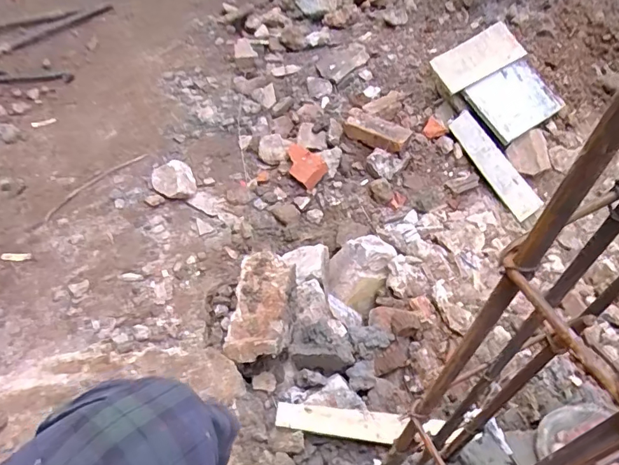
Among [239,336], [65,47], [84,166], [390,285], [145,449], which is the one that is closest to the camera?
[145,449]

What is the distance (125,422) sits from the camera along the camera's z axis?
0.315 m

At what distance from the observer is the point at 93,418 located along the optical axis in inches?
12.61

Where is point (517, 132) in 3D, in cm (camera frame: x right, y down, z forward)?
(52.1, -25.1, 118.7)

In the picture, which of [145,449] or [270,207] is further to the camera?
[270,207]

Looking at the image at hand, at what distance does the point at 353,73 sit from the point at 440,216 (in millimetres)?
469

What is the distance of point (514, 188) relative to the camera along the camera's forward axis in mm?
1147

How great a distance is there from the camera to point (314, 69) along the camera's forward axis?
1.331 meters

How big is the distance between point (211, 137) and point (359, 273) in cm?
54.5

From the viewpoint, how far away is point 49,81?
126.2 cm

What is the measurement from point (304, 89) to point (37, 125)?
68.3 centimetres

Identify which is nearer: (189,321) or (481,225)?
(189,321)

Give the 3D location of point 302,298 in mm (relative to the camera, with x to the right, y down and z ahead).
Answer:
(-14, 130, 939)

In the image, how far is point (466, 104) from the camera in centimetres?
117.0

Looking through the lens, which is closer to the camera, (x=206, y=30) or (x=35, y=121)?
(x=35, y=121)

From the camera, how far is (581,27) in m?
1.278

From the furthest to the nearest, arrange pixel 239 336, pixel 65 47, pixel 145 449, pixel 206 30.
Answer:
pixel 206 30 > pixel 65 47 > pixel 239 336 > pixel 145 449

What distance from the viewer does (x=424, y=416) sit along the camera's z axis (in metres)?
0.344

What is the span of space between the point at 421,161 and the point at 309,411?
2.237ft

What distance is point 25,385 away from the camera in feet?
2.407

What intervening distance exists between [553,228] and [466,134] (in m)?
1.056

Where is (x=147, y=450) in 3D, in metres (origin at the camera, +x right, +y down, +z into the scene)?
(-0.106, 0.142, 0.309)

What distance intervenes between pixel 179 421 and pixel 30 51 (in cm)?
131.1
